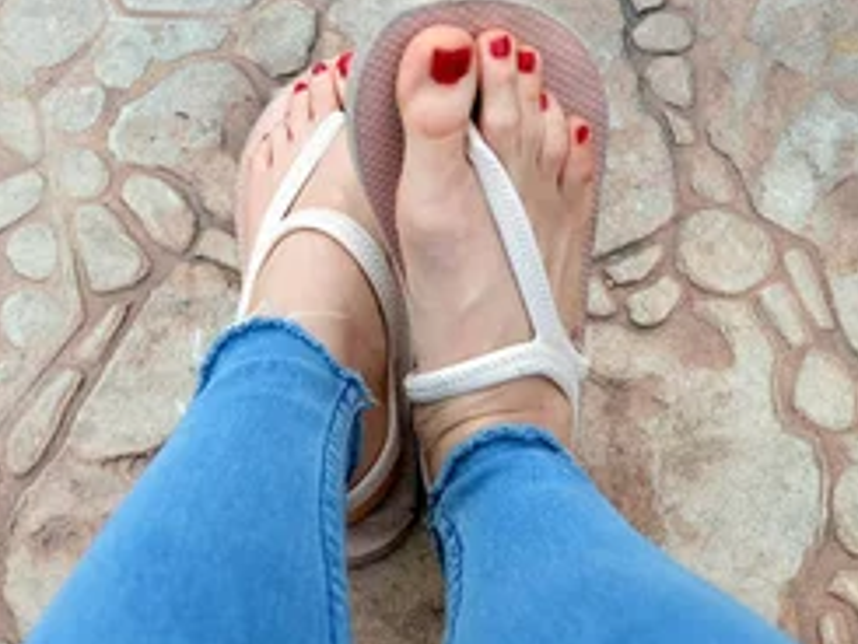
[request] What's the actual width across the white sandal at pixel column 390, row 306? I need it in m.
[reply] The white sandal at pixel column 390, row 306 measures 0.075 m across.
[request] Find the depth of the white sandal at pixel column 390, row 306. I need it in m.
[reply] From where the picture was taken, the white sandal at pixel column 390, row 306 is about 0.827 m away.
